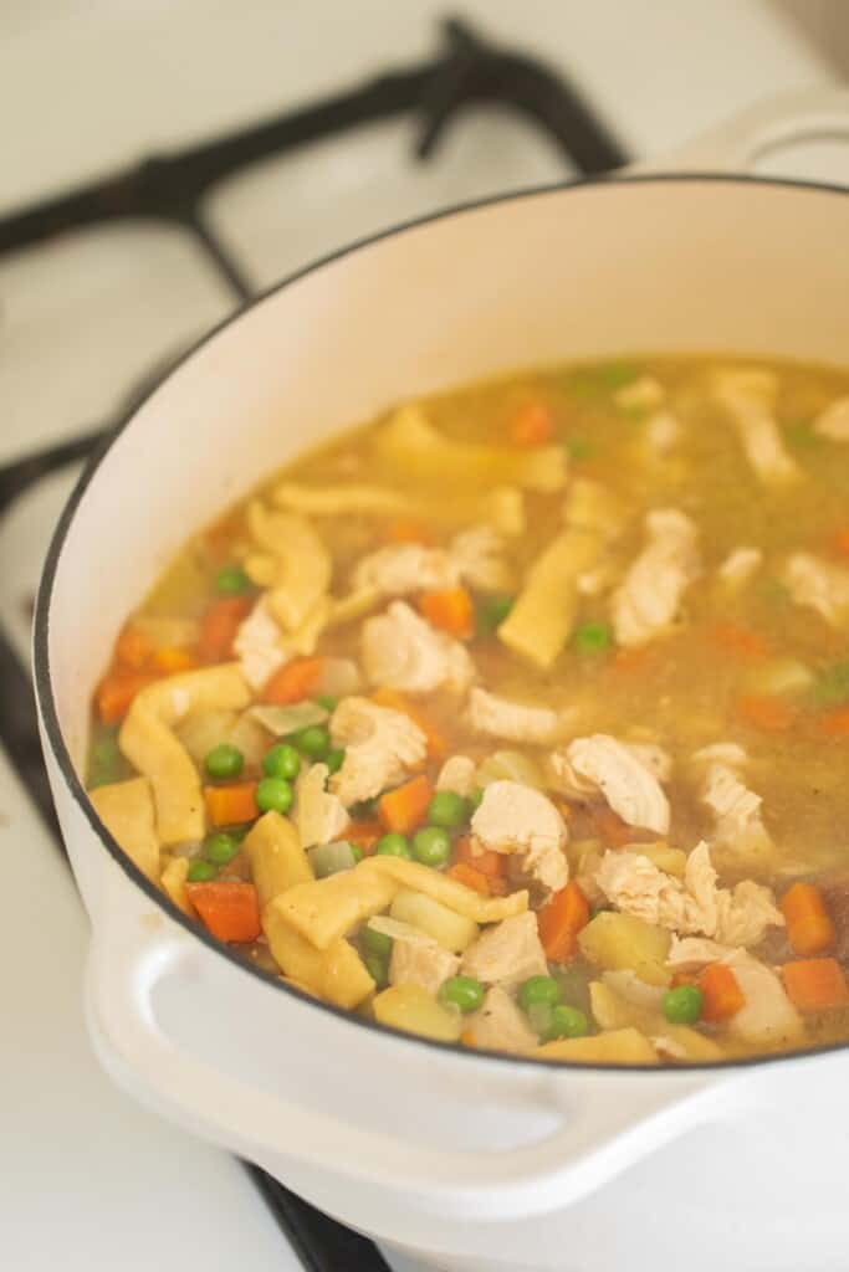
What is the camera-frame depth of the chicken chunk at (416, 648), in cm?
71.0
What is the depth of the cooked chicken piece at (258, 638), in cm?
71.7
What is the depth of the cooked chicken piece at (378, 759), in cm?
68.3
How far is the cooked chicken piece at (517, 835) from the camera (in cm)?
65.9
